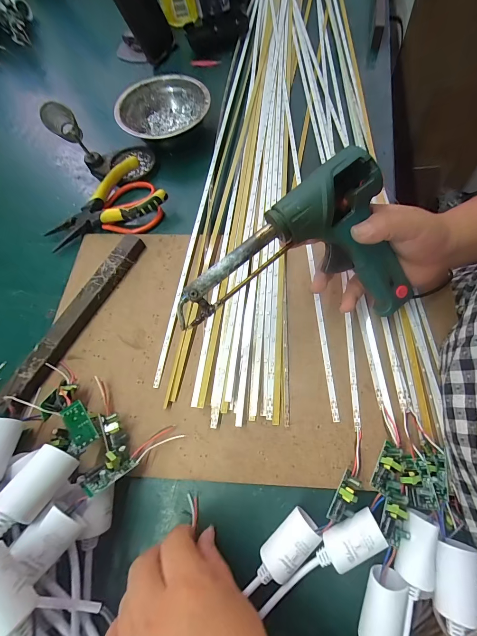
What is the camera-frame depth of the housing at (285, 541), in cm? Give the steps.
Edges: (309, 516), (258, 574)
Real size across the line of sight ≈ 6.0 cm
Size in the image = √((309 - 258)² + (574 - 516)²) = 77 px
Focal length ≈ 280 px
Depth = focal length × real size / size in the image = 280 × 6.0 / 77 = 21.8 cm
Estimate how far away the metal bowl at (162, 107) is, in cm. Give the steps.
Edges: (115, 121), (210, 92)
Real size across the line of sight ≈ 14.1 cm
Size in the image = √((210 - 115)² + (121 - 92)²) = 99 px
Depth = focal length × real size / size in the image = 280 × 14.1 / 99 = 39.9 cm
